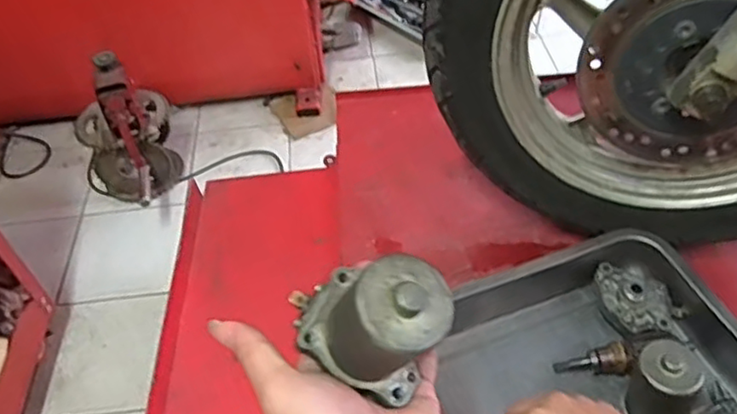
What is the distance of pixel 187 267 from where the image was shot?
0.710 m

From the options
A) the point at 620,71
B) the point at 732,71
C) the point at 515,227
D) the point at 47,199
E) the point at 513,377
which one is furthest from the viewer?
the point at 47,199

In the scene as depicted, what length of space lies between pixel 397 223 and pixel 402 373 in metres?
0.370

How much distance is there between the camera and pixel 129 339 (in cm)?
103.7

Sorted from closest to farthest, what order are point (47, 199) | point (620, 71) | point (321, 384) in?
point (321, 384), point (620, 71), point (47, 199)

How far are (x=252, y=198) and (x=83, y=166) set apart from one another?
69.1 cm

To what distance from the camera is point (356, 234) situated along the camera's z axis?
707 mm

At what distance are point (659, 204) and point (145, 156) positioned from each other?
2.850 feet

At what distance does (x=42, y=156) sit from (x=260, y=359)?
1.183m

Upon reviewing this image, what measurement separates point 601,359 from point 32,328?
793 mm

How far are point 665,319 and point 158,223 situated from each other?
880 millimetres

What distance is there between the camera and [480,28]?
0.542m

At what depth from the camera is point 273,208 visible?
768 millimetres

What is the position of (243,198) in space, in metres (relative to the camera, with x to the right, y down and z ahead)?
(-0.154, -0.012, 0.785)

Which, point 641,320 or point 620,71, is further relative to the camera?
point 641,320

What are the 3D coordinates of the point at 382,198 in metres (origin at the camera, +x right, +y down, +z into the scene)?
(0.017, -0.010, 0.747)

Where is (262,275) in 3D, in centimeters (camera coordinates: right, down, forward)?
(-11.7, 7.4, 71.0)

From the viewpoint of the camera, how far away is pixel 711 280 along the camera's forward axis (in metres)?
0.647

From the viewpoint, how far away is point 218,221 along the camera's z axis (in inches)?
29.83

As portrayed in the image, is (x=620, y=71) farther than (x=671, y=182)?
No

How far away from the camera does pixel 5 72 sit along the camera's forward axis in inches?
50.63

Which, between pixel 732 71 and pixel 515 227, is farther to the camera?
pixel 515 227

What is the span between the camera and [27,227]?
1189 millimetres
